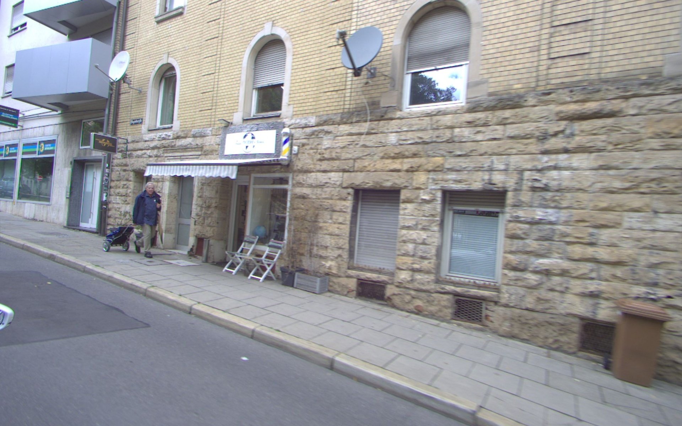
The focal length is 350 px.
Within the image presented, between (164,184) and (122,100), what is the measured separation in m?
3.84

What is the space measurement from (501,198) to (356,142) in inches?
109

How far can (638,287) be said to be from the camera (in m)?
4.56

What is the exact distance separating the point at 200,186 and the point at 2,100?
15.1 metres

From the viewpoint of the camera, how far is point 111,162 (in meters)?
11.5

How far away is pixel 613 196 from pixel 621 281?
110 centimetres

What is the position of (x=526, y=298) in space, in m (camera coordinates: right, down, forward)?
(2.73, 1.09, 5.20)

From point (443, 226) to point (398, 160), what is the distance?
1.40 meters

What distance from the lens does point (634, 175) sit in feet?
15.2

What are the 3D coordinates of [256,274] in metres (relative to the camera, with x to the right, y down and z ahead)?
(-1.93, 1.12, 7.89)

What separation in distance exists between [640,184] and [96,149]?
1255 centimetres

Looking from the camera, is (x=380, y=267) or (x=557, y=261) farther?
(x=380, y=267)

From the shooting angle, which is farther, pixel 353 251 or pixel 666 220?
pixel 353 251

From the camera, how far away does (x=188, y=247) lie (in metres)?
9.50

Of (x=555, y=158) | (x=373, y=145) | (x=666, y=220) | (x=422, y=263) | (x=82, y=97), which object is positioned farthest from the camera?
(x=82, y=97)

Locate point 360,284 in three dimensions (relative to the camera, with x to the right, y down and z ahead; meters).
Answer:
(0.34, 1.14, 6.66)

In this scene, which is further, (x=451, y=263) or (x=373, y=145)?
(x=373, y=145)

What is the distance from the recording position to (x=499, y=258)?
5.75 meters

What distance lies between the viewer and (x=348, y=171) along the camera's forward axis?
687 cm

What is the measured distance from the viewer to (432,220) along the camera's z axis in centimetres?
596

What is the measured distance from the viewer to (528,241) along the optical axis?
17.2 ft

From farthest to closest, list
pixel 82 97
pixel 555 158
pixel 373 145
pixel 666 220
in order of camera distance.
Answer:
pixel 82 97 → pixel 373 145 → pixel 555 158 → pixel 666 220

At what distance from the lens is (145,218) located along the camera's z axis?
8474mm
